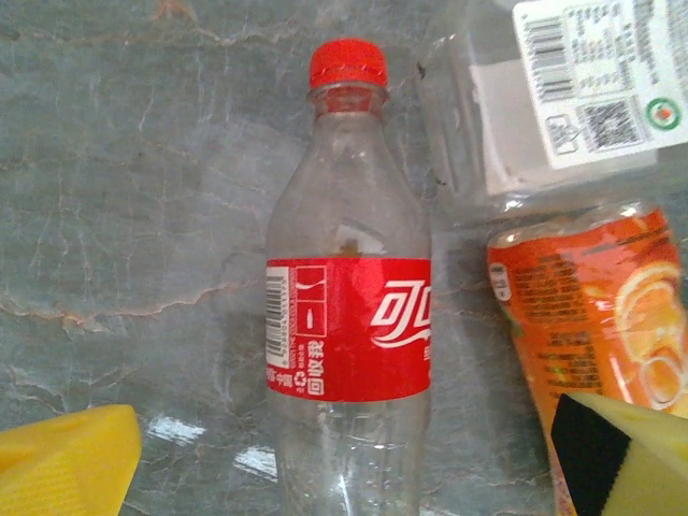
Suppose the orange bottle seen at (x=602, y=312) is pushed on its left side, camera view. Does it slide toward the red-labelled bottle seen at (x=346, y=324)?
=> no
If this photo were cut into a left photo and a right photo, which one, left or right, would the orange bottle seen at (x=602, y=312) mostly fit into?
=> right
